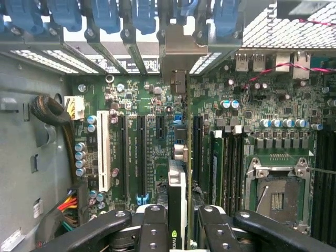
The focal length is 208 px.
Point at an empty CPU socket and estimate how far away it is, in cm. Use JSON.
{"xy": [275, 194], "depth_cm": 23.9}
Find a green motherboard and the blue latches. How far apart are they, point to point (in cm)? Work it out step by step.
Green motherboard: at (252, 105), depth ≈ 23.0 cm
Blue latches: at (105, 16), depth ≈ 10.1 cm
Difference in the image plane ≈ 12.9 cm
Depth difference = 23.0 - 10.1 = 12.9 cm
Total distance = sqrt(difference in the image plane^2 + depth difference^2) = sqrt(12.9^2 + 12.9^2) = 18.2 cm
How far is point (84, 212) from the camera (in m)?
0.221
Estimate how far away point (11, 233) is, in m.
0.144
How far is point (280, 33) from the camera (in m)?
0.154
